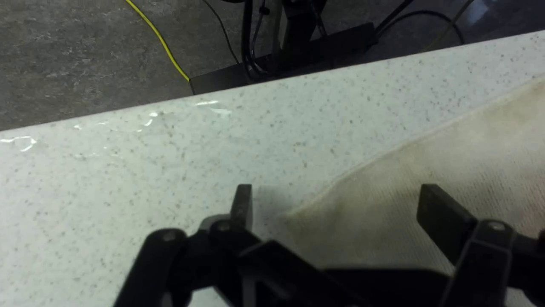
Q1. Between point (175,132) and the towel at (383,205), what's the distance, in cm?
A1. roughly 12.6 cm

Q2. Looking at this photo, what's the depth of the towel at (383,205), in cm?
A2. The depth is 18.0 cm.

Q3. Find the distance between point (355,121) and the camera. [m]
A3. 0.180 m, roughly.

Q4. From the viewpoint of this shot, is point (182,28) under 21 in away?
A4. no

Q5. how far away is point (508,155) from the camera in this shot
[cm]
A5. That's 18.1 cm.

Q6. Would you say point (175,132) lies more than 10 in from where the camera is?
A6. no

